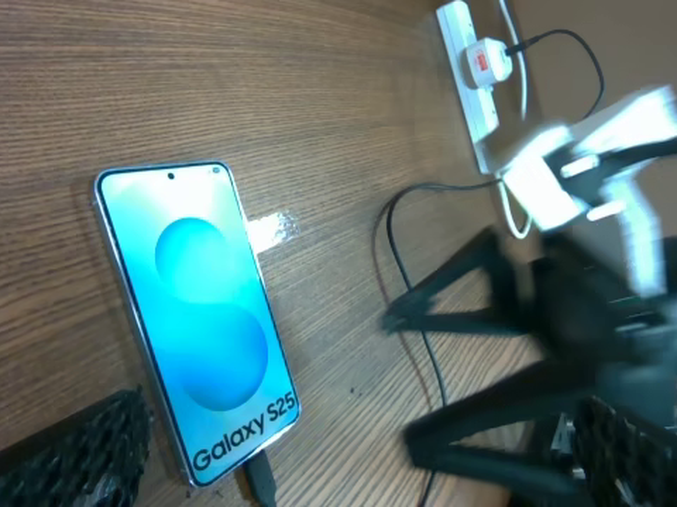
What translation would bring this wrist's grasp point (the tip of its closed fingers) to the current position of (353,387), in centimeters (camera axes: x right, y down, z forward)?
(0.5, 5.5, 20.8)

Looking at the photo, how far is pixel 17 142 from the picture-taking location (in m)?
0.183

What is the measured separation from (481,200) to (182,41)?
381 millimetres

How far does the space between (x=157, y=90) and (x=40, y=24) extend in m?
0.051

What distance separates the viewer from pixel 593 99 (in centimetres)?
76.4

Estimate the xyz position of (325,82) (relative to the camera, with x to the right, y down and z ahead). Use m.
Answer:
(-0.009, -0.126, 0.338)

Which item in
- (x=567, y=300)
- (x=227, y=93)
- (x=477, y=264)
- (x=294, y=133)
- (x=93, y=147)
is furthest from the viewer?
(x=294, y=133)

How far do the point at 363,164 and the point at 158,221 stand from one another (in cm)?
18.4

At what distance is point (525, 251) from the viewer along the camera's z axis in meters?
0.617

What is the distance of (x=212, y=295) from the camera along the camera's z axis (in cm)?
22.6

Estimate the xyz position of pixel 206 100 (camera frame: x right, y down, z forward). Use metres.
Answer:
(-0.071, -0.083, 0.254)

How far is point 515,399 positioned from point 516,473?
0.109 ft

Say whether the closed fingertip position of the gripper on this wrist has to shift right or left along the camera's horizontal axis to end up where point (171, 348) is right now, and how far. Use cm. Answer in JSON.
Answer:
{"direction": "left", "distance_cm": 7.9}

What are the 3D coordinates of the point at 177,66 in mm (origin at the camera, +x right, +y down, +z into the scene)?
(-83, -97, 243)

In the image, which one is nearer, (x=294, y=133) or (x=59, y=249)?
(x=59, y=249)

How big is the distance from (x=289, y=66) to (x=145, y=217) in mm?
159

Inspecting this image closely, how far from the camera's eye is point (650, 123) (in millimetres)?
146

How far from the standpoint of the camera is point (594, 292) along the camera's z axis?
0.167 metres

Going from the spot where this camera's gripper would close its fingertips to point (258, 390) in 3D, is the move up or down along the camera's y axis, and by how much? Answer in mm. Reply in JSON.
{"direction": "down", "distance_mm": 36}

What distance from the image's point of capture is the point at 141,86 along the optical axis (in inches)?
8.89

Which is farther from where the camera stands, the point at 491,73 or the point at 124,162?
the point at 491,73

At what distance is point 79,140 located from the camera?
0.657 ft

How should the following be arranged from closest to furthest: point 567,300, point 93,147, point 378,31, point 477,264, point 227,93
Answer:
point 567,300, point 93,147, point 477,264, point 227,93, point 378,31

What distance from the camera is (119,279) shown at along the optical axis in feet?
0.663

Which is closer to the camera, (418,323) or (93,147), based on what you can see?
(93,147)

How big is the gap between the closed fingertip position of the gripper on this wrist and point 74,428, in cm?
5.2

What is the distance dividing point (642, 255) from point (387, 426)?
0.706ft
